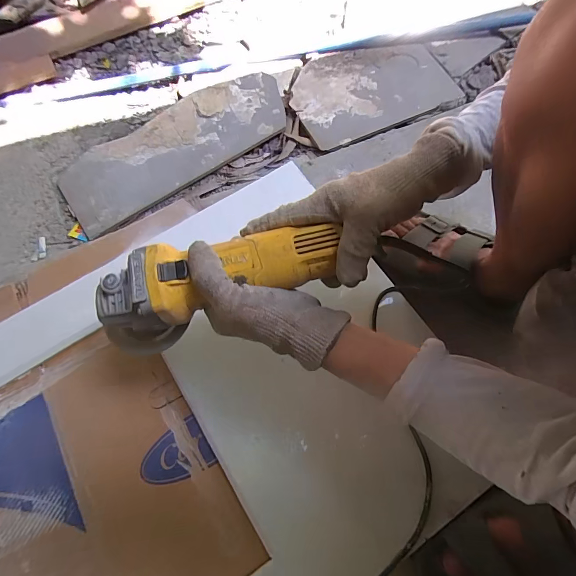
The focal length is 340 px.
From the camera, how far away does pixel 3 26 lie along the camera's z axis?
0.76 metres

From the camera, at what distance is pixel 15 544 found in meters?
0.42

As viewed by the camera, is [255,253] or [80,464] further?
[80,464]

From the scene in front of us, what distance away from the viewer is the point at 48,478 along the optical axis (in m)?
0.45

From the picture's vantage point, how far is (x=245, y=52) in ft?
2.44

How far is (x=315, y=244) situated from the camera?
0.30m

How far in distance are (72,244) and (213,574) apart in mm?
542

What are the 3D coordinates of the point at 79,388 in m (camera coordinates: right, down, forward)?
(-0.289, 0.139, 0.473)

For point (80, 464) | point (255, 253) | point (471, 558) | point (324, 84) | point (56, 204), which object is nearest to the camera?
point (255, 253)

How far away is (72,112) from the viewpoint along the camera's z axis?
0.69m

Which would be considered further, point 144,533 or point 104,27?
point 104,27

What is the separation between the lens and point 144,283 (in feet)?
0.95

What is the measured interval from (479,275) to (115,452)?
542 mm

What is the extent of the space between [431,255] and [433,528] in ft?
1.15

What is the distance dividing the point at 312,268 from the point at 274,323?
6.0 centimetres

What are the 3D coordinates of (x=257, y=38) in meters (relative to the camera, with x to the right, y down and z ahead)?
(-0.070, -0.574, 0.787)

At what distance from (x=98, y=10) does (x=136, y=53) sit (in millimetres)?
120

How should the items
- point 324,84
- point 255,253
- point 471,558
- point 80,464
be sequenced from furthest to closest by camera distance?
point 324,84
point 80,464
point 471,558
point 255,253

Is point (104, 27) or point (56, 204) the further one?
point (104, 27)

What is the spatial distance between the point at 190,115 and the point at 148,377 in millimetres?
496

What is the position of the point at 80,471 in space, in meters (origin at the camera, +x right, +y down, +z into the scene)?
(-0.269, 0.238, 0.443)

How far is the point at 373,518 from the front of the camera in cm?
42.2

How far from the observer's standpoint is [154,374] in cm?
49.6
